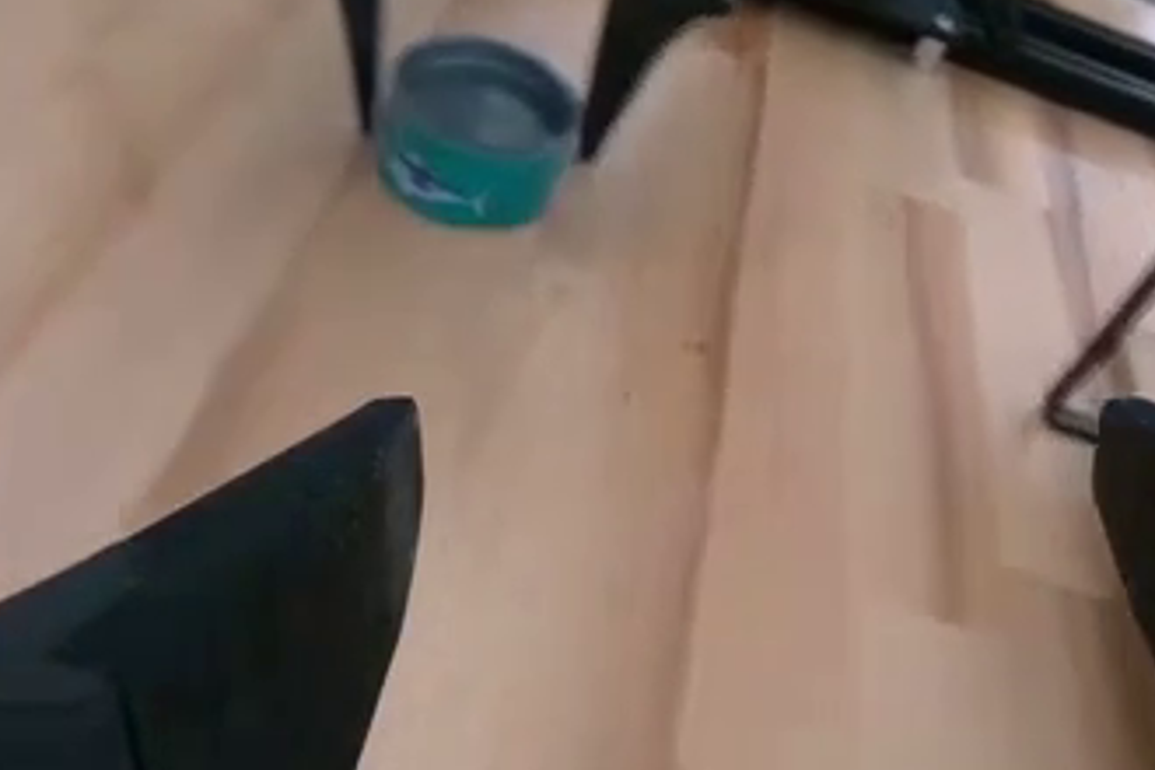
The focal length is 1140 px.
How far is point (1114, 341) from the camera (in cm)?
37.0
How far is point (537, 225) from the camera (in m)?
0.386
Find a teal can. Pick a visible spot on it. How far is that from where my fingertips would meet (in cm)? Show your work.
Where the fingertips would meet: at (782, 440), depth ≈ 10.9 cm
Teal can: at (481, 110), depth ≈ 37.9 cm
Ahead = object depth - fingertip depth = 37.9 - 10.9 = 27.0 cm
Right of the fingertips ≈ -7.4 cm
Down from the fingertips ≈ -6.4 cm
Total distance = √(ahead² + right² + down²) = √(27.0² + (-7.4)² + (-6.4)²) = 28.7 cm
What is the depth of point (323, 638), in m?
0.081
